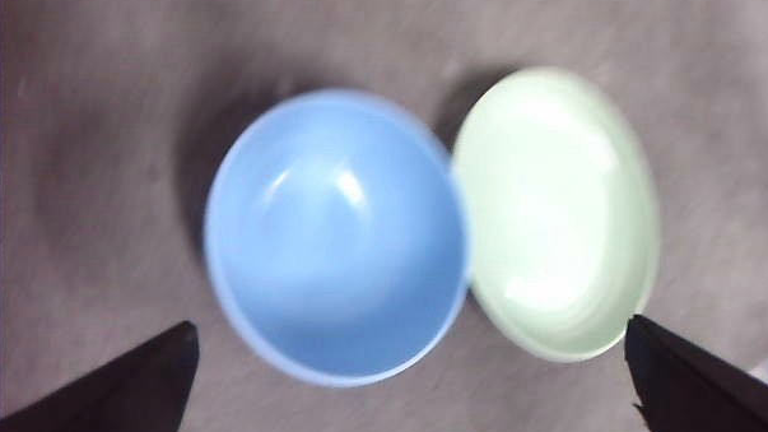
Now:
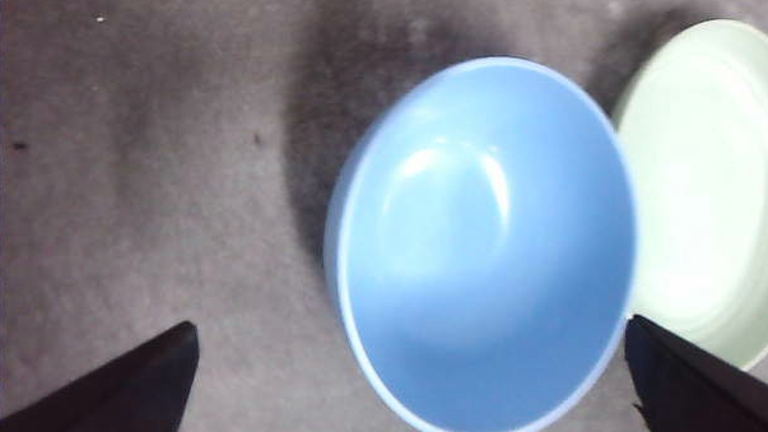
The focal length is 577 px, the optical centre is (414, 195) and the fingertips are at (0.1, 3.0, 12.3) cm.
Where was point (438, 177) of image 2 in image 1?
[303, 195]
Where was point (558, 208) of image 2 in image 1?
[403, 216]
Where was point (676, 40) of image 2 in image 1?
[498, 87]
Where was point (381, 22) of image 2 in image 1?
[253, 80]
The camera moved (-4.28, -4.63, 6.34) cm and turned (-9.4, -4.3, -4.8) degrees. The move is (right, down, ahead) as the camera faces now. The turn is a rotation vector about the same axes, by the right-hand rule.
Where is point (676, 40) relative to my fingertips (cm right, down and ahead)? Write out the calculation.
Match in image 1: (498, 87)
Lens distortion: small
Corrected for the turn = (498, 87) rotated by (9.4, 4.3, 4.8) degrees = (561, -7)
Disparity in x = 561 − 676 = -115 px
Pixels from centre = 561 − 414 = 147 px
Depth = (focal length × move right − pixels from centre × move ahead) ÷ disparity = (577 × (-4.28) − 147 × 6.34) ÷ (-115) = (-2469.56 − 931.98) ÷ (-115) = -3401.54 ÷ (-115) = 29.6 cm
Right of the camera = (x − centre x) × depth ÷ focal length = (676 − 414) × 29.6 ÷ 577 = 13.4 cm
Down from the camera = (y − centre y) × depth ÷ focal length = (40 − 195) × 29.6 ÷ 577 = -8.0 cm
Offset = (right, down, depth) − fingertips = (13.4, -8.0, 29.6) − (0.1, 3.0, 12.3) = (13.3, -11.0, 17.3) cm
If I closed now, would that point be between the fingertips? no
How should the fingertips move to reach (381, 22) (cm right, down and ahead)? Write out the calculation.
Match in image 1: (253, 80)
Lens distortion: small
Corrected for the turn = (253, 80) rotated by (9.4, 4.3, 4.8) degrees = (307, -32)
Disparity in x = 307 − 381 = -74 px
Pixels from centre = 307 − 414 = -107 px
Depth = (focal length × move right − pixels from centre × move ahead) ÷ disparity = (577 × (-4.28) − (-107) × 6.34) ÷ (-74) = (-2469.56 − (-678.38)) ÷ (-74) = -1791.18 ÷ (-74) = 24.2 cm
Right of the camera = (x − centre x) × depth ÷ focal length = (381 − 414) × 24.2 ÷ 577 = -1.4 cm
Down from the camera = (y − centre y) × depth ÷ focal length = (22 − 195) × 24.2 ÷ 577 = -7.3 cm
Offset = (right, down, depth) − fingertips = (-1.4, -7.3, 24.2) − (0.1, 3.0, 12.3) = (-1.5, -10.3, 11.9) cm
If I closed now, would that point be between the fingertips? no
